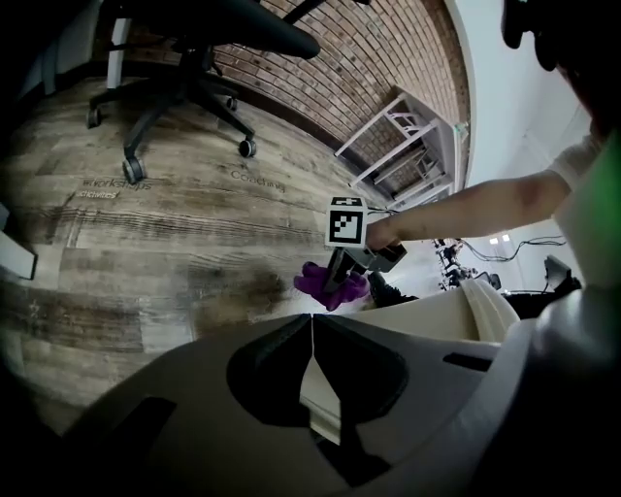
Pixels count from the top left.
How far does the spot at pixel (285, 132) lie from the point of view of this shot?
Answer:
0.765 m
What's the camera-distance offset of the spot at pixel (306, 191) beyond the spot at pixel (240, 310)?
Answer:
0.340 m
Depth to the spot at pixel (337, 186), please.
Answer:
0.860 m
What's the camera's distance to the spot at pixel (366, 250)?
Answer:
0.231 m
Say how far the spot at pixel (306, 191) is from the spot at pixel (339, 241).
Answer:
0.460 m
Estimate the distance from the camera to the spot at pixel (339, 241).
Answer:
0.233 m
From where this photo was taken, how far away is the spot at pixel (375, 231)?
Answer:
0.240 m
